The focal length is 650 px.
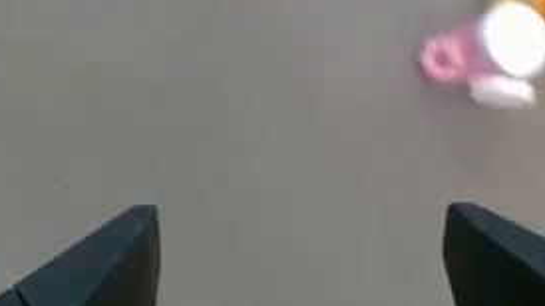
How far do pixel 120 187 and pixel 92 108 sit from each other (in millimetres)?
35

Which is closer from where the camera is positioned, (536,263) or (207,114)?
(536,263)

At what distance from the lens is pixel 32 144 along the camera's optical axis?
26.3 centimetres

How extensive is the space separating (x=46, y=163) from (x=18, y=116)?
0.074 feet

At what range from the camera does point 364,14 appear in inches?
11.43

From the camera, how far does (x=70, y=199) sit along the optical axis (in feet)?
0.872

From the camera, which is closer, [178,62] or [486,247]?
[486,247]

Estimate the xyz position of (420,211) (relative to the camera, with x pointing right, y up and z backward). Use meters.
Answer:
(0.067, -0.026, -0.296)

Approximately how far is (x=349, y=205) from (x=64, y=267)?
218 millimetres

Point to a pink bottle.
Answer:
(496, 48)

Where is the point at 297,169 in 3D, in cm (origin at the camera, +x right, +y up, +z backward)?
(1.1, -0.7, -28.5)

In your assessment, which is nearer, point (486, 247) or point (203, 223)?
point (486, 247)

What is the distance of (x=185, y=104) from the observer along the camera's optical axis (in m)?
0.275

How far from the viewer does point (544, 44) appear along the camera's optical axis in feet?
0.802

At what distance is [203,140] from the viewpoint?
276mm

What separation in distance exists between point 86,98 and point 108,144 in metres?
0.021

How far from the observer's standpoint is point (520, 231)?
0.095m

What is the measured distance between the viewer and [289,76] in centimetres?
28.4
